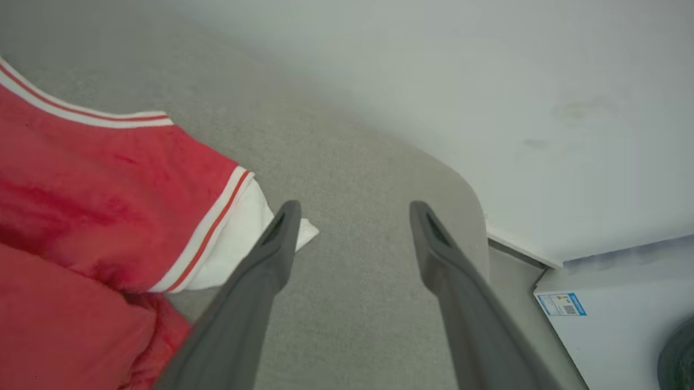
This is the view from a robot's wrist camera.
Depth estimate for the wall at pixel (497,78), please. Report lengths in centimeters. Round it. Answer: 40 cm
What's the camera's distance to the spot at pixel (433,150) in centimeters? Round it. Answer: 55 cm
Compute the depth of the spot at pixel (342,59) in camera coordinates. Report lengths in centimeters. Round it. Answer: 43 cm
